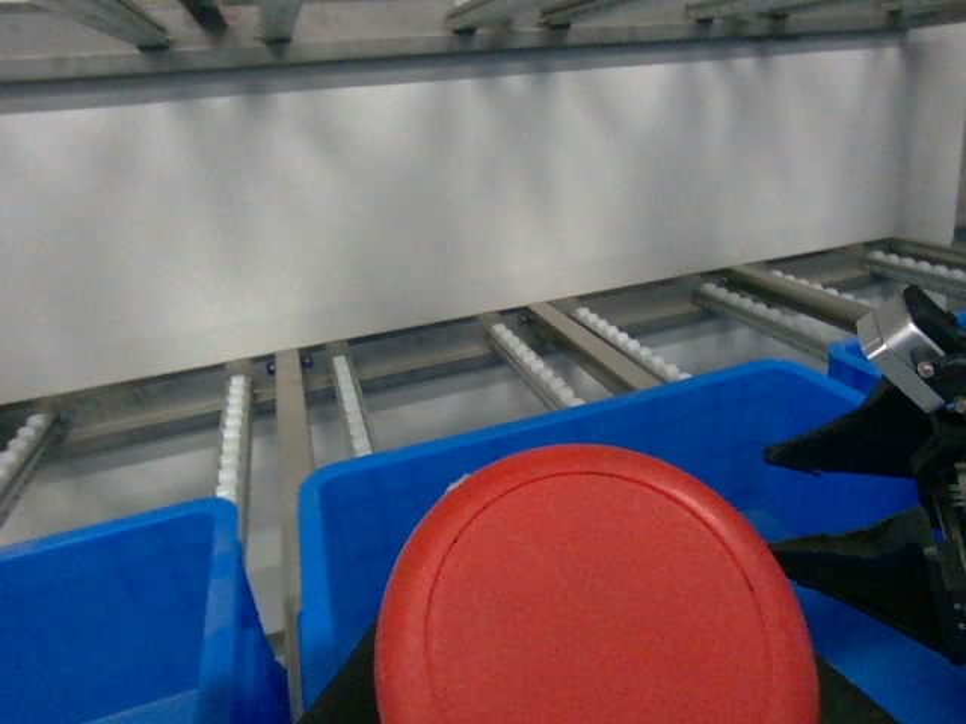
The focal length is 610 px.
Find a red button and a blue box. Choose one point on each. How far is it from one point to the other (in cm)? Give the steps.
Red button: at (581, 584), depth ~ 7.6 cm
Blue box: at (710, 423), depth ~ 53.0 cm
Offset in the image plane ~ 17.8 cm
Depth offset = 53.0 - 7.6 = 45.4 cm
Distance = sqrt(offset in the image plane**2 + depth offset**2) = sqrt(17.8**2 + 45.4**2) = 48.8 cm
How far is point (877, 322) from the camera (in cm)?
24.6
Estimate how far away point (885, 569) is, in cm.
24.3
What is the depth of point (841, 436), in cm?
31.6
